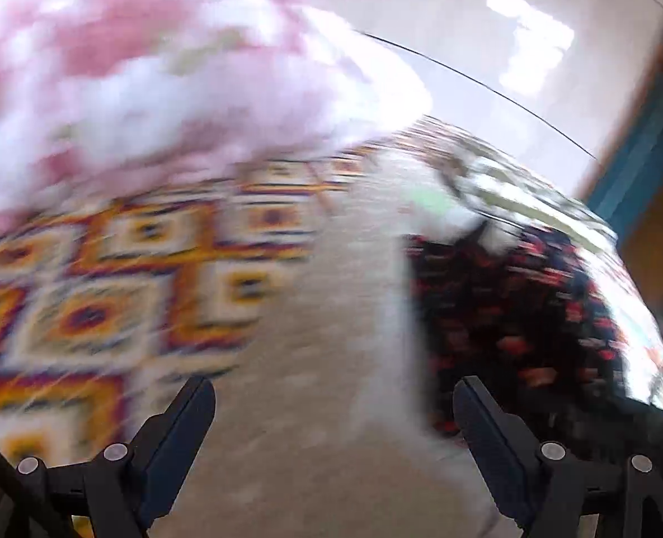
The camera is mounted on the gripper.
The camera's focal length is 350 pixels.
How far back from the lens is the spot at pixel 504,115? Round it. The camera is 1.83 meters from the spot at pixel 504,115.
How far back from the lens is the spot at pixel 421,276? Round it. The camera is 0.39 meters from the spot at pixel 421,276.
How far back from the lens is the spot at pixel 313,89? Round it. The camera is 0.39 meters from the spot at pixel 313,89.
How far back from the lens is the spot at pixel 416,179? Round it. The camera is 0.64 meters from the spot at pixel 416,179.
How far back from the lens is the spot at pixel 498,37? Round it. The camera is 1.57 meters from the spot at pixel 498,37.
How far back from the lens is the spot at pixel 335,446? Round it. The camera is 0.21 meters from the spot at pixel 335,446.
